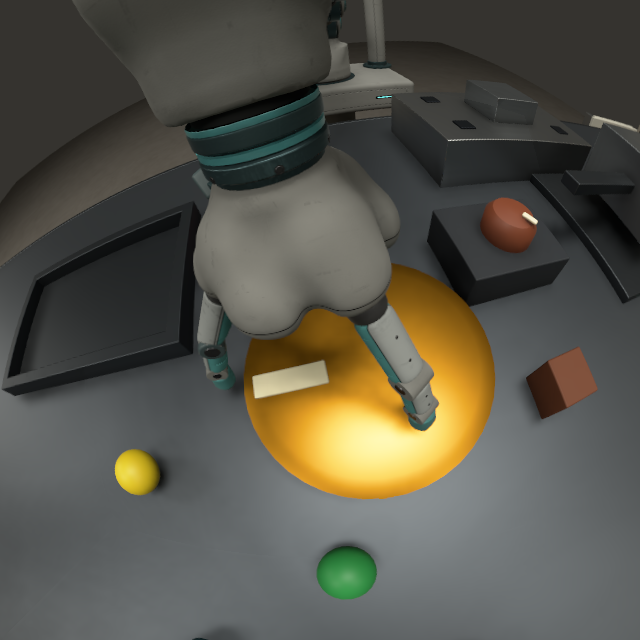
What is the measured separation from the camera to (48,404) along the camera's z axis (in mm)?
323

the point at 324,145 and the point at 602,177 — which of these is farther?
the point at 602,177

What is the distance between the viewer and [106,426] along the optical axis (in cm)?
29.9

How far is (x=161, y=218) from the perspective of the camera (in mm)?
427

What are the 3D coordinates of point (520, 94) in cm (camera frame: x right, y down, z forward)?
(36.3, -40.8, 35.2)

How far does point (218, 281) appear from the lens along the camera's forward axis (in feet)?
0.431

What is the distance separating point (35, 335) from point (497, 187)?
873 millimetres

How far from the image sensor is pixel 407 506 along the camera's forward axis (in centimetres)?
22.9

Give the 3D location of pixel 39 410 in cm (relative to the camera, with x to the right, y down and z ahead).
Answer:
(-44.7, 14.4, 31.9)

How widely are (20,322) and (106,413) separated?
32.8cm

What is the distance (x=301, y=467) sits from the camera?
0.229 m

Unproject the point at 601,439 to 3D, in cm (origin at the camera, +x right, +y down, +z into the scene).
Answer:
(31.4, 13.3, 21.4)

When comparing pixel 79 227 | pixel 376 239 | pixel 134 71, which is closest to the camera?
pixel 134 71

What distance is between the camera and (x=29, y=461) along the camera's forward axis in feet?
0.907

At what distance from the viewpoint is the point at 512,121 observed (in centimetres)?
37.4

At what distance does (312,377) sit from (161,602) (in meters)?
0.308

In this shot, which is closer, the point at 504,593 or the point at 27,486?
the point at 504,593

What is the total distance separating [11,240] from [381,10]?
509.6cm

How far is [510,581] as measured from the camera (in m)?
0.168

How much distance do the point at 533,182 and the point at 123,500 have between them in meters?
0.782

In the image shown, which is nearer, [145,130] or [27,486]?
[27,486]

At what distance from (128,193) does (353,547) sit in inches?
30.57

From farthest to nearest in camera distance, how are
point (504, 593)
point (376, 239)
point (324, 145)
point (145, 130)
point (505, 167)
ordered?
point (145, 130) > point (505, 167) > point (504, 593) > point (376, 239) > point (324, 145)
